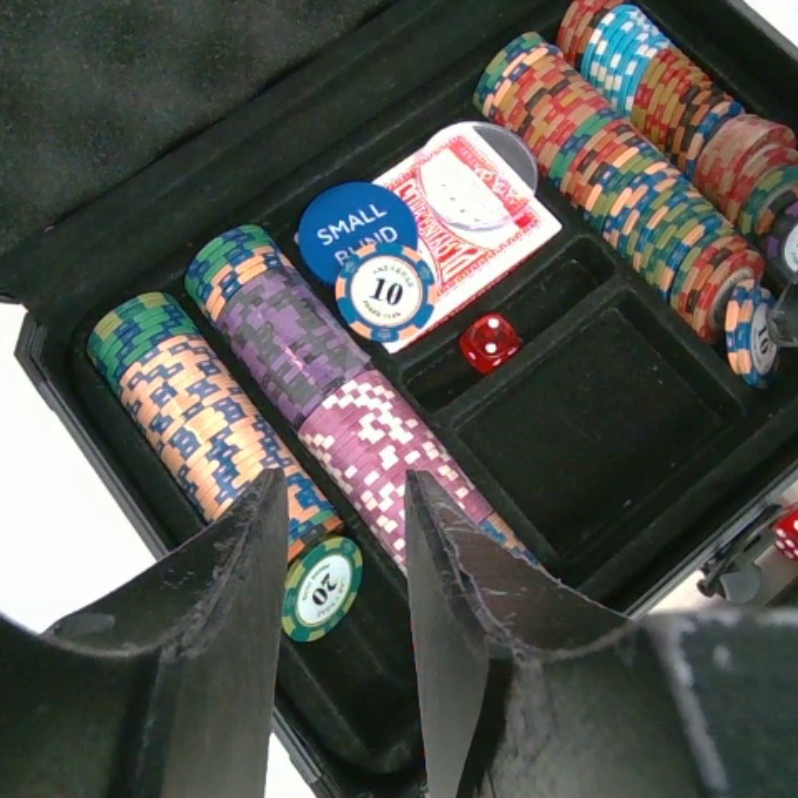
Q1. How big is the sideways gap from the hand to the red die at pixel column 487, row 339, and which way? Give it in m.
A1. 0.055 meters to the right.

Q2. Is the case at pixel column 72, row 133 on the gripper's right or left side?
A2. Left.

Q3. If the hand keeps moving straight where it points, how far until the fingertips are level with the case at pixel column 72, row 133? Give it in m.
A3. 0.152 meters.

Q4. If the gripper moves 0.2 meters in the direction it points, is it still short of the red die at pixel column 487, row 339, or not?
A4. No.

